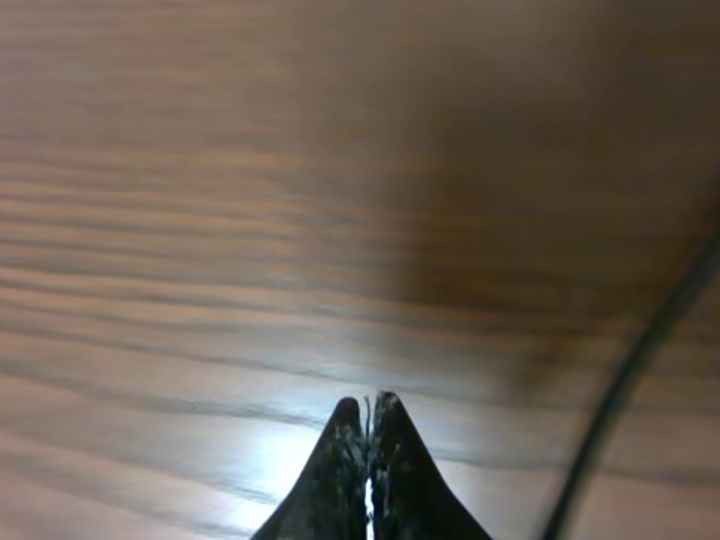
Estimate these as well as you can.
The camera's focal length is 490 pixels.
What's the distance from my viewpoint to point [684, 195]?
12.2 centimeters.
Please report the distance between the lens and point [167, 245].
14.6 centimeters.
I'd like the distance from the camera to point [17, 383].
15.8 centimeters.
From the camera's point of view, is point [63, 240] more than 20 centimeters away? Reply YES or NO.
NO.
